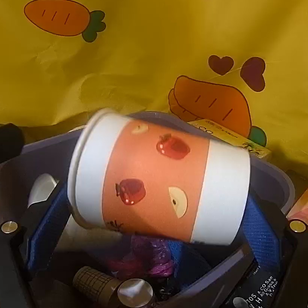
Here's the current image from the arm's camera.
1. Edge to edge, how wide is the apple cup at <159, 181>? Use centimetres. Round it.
5 centimetres
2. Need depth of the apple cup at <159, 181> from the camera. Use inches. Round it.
4 inches
